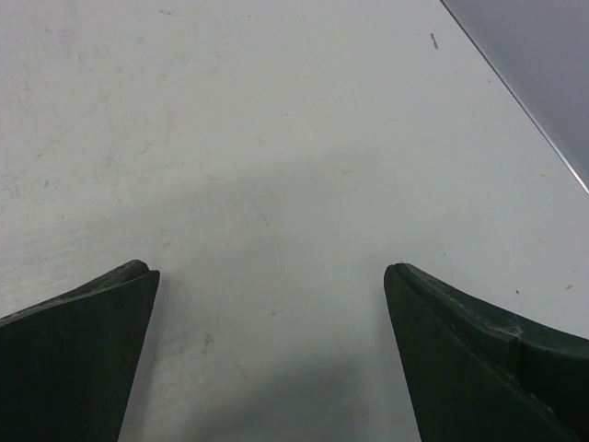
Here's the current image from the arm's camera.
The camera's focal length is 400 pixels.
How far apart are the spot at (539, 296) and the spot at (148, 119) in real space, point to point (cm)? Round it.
Roughly 21 cm.
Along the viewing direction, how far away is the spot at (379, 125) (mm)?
Roughly 222 mm.
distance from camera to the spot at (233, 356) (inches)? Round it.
Roughly 6 in.
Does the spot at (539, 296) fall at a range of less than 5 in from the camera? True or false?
False.
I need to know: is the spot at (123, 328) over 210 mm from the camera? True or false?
False.
